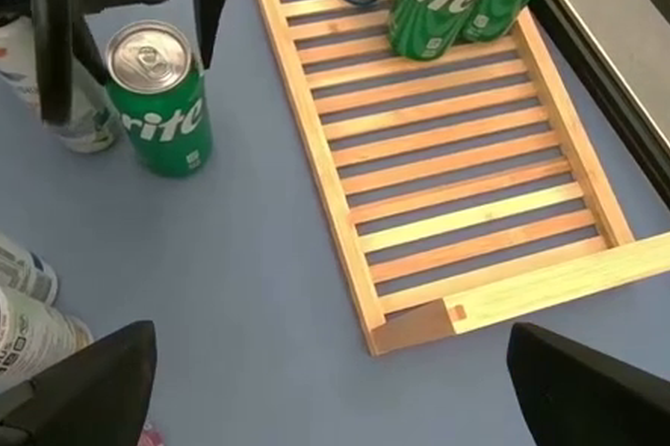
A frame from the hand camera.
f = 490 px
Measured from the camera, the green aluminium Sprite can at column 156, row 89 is 313 mm away.
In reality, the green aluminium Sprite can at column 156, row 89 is 58 mm wide.
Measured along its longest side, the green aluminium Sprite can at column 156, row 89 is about 122 mm.
